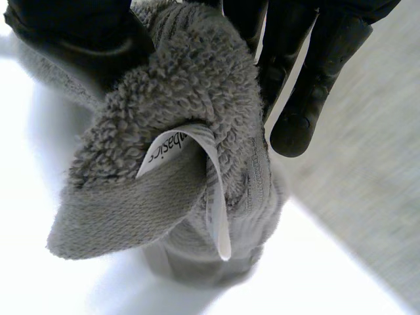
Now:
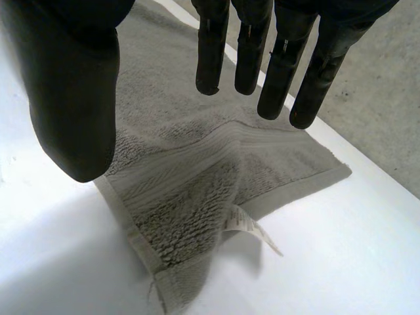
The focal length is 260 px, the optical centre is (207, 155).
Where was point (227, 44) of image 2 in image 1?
hidden
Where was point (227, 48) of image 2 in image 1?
hidden
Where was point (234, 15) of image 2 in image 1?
hidden
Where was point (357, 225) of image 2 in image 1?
out of view
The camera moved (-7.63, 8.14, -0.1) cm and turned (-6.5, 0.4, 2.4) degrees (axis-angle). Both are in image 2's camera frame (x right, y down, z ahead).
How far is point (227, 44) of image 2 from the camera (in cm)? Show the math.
Match in image 1: hidden, so can't triangulate
Estimated depth ≈ 71.0 cm
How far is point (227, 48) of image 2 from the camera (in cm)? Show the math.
Match in image 1: hidden, so can't triangulate
Estimated depth ≈ 68.5 cm
